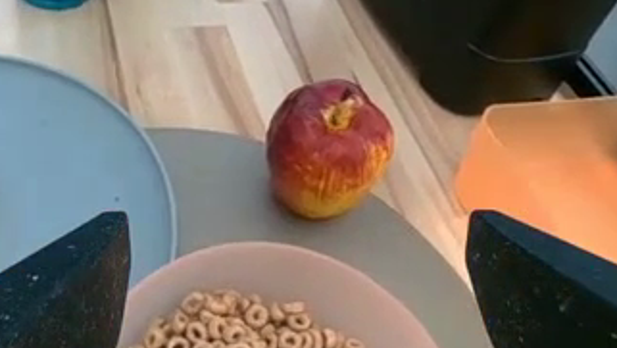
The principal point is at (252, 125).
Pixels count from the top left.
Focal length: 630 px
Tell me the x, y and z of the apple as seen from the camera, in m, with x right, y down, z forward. (0.048, 0.002, 0.352)
